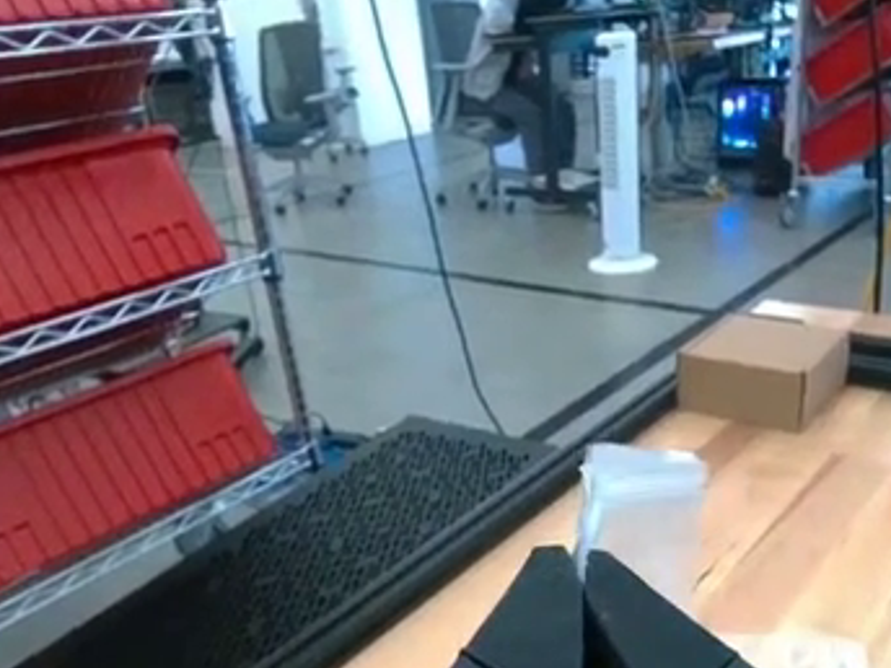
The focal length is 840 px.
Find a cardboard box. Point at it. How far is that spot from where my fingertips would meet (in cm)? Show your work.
Where the fingertips would meet: at (574, 594), depth ≈ 11.0 cm
Cardboard box: at (762, 366), depth ≈ 65.1 cm
Ahead = object depth − fingertip depth = 65.1 − 11.0 = 54.1 cm
Right of the fingertips ≈ 19.7 cm
Down from the fingertips ≈ -8.3 cm
Distance = √(ahead² + right² + down²) = √(54.1² + 19.7² + (-8.3)²) = 58.2 cm
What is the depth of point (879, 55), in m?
3.259
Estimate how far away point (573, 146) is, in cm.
442.5
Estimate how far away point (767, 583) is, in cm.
49.3
